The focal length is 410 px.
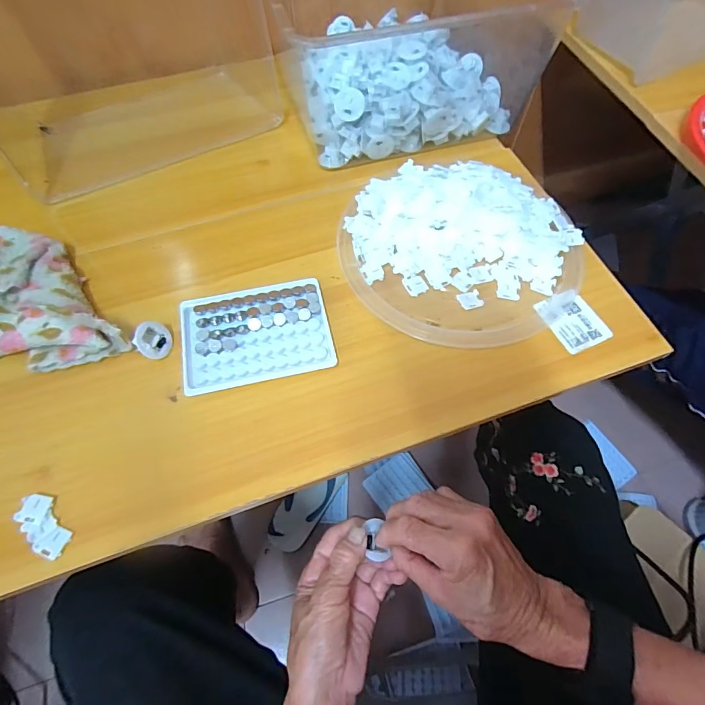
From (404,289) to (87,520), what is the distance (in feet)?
1.042

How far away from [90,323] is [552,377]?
395 millimetres

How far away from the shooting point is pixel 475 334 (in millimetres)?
373

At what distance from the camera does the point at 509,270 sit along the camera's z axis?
401 millimetres

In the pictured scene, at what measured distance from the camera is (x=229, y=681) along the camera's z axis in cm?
29.8

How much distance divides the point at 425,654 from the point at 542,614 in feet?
1.503

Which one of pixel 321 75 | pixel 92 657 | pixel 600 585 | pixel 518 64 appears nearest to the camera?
pixel 92 657

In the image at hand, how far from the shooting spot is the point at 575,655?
258 millimetres

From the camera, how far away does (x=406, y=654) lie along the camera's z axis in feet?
2.079

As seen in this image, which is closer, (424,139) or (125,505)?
(125,505)

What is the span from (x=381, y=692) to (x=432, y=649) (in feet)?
0.315

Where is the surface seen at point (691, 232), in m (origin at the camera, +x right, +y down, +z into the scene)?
(0.738, -0.262, 0.891)

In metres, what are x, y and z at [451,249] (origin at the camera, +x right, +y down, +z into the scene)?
(0.098, -0.102, 0.405)

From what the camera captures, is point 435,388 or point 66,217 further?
point 66,217

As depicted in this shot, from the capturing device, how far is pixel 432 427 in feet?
1.118

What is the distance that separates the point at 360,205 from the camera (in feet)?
1.366

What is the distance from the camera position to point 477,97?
0.483 metres

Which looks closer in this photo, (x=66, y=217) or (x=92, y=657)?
(x=92, y=657)

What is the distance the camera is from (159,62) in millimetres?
522

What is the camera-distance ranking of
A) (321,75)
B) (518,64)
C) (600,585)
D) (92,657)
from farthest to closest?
(518,64) → (321,75) → (600,585) → (92,657)

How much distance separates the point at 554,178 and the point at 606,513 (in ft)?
2.642

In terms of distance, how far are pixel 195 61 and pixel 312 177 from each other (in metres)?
0.202

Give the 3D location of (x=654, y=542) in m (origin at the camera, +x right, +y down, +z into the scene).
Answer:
(0.356, 0.223, 0.480)
